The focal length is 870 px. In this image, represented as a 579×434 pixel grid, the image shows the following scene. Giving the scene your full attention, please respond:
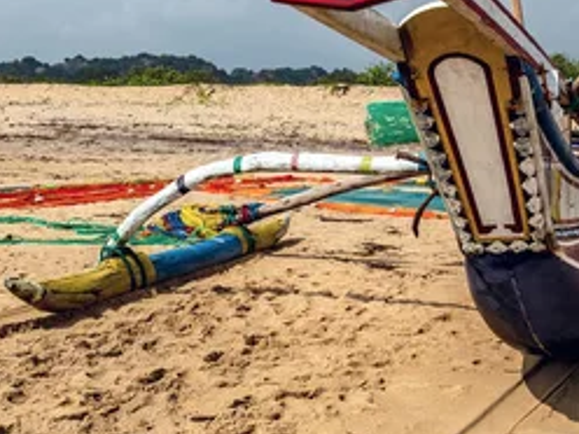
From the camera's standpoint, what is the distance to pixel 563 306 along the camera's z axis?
12.1ft

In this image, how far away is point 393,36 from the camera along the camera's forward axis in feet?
10.2

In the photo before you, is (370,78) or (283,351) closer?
(283,351)

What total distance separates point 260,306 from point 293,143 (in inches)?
467

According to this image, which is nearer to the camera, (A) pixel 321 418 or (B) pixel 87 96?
(A) pixel 321 418

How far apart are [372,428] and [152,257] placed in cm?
266

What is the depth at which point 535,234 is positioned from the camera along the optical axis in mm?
3472

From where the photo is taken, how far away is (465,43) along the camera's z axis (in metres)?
3.07

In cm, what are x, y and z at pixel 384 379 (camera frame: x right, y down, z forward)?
(46, 79, 431)

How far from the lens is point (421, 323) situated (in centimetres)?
511

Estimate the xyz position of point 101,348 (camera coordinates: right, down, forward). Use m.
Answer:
(-1.01, 0.70, 4.70)

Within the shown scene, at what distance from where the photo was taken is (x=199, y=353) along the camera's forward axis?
4.66 m

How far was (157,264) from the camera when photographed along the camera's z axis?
5951 mm

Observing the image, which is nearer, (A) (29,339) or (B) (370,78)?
(A) (29,339)

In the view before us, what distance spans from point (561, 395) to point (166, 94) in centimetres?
2234

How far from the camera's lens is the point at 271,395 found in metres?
4.08

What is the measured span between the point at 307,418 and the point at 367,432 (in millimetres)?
287

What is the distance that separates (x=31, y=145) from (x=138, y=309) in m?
11.9

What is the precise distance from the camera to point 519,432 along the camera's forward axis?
3682mm

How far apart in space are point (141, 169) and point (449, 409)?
9820 mm

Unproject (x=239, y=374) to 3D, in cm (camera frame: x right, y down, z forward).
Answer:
(-25, 78, 436)

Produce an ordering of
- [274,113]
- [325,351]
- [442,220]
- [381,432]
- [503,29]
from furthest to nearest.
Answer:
[274,113] > [442,220] > [325,351] > [381,432] > [503,29]

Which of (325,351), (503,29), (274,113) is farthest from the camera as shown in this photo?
(274,113)
